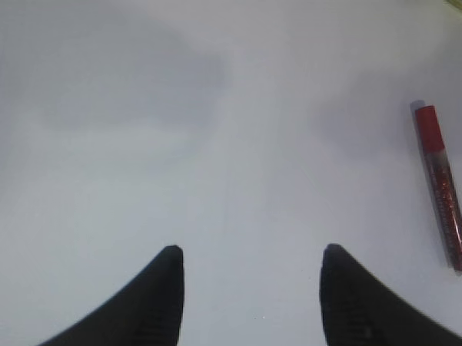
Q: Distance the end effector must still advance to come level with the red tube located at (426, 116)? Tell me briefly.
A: 16.4 centimetres in the pointing direction.
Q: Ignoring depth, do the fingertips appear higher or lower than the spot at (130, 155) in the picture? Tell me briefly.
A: In the picture, the fingertips appear lower than the spot at (130, 155).
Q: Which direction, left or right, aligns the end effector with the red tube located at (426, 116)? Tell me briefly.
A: Going by the photo, right.
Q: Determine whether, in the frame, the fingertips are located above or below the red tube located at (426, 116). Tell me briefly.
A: The fingertips appear below the red tube located at (426, 116) in the frame.
